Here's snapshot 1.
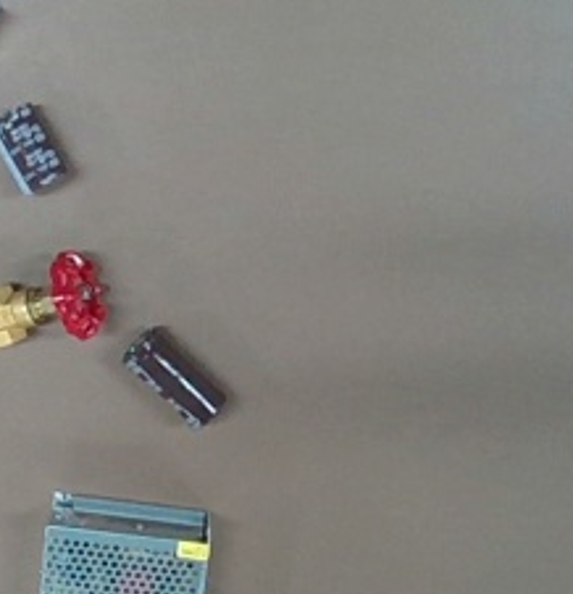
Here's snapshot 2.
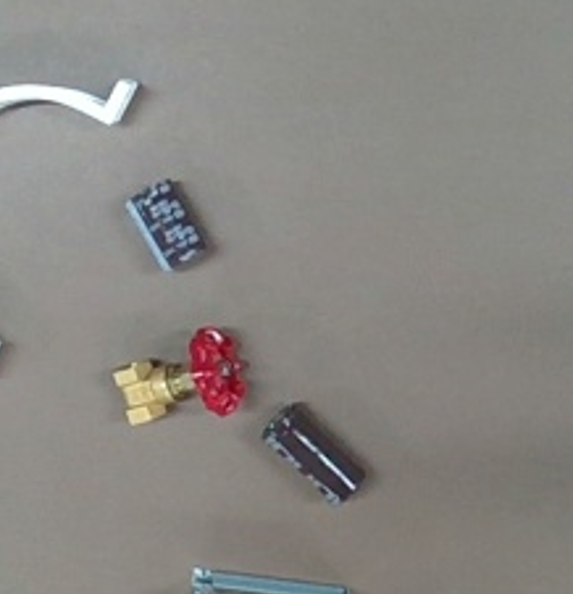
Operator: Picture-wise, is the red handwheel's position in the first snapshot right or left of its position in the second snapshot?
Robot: Left
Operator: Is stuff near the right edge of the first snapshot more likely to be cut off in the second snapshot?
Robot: Yes
